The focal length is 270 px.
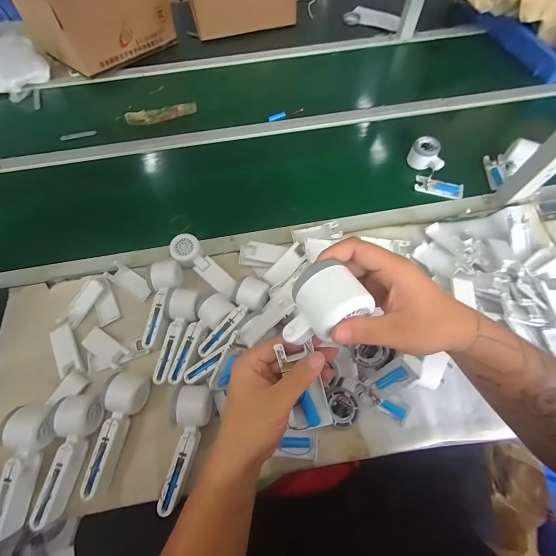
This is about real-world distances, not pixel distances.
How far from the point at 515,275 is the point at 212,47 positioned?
3.718 feet

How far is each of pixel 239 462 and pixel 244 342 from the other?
8.07 inches

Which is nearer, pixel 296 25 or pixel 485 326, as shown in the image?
pixel 485 326

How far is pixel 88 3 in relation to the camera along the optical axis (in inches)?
28.26

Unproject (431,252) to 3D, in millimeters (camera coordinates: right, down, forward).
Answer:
(308, -52, 550)

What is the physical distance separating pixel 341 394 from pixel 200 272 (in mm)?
337

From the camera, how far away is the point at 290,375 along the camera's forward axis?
0.853ft

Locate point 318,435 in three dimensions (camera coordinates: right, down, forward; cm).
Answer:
(6.4, 25.0, 43.9)

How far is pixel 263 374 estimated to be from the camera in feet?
0.923

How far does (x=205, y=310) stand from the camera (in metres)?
0.491

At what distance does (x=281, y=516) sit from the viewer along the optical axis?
461 mm

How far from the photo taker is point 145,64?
2.956 feet

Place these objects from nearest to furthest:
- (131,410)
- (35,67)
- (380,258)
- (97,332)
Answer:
1. (380,258)
2. (131,410)
3. (97,332)
4. (35,67)

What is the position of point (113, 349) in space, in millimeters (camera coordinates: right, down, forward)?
(-308, 135, 515)

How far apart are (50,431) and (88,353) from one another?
4.87 inches

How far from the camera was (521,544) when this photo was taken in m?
0.510

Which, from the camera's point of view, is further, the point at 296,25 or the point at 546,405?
the point at 296,25

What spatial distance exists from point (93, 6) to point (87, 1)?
0.61 inches

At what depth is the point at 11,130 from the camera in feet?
2.523

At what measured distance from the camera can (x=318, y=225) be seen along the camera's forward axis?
0.604m

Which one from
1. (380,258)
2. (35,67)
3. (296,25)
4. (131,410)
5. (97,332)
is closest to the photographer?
(380,258)

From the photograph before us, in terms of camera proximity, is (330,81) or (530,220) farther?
(330,81)

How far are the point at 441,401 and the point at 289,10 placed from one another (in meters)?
1.217
